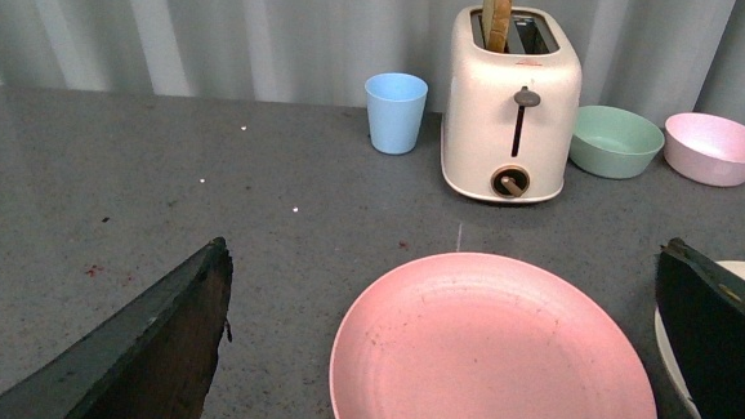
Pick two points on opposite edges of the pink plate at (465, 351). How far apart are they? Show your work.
True span ~ 22.4 cm
Edges: (333, 351), (633, 351)
Span in pixels = 633 - 333 = 300 px
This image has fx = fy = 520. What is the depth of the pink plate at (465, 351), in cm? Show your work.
Depth = focal length * true span / span in pixels = 520 * 22.4 / 300 = 38.8 cm
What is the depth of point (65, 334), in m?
0.411
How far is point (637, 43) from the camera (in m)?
0.701
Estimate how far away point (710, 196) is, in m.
0.599
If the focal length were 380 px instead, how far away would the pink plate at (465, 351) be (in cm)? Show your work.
Depth = focal length * true span / span in pixels = 380 * 22.4 / 300 = 28.4 cm
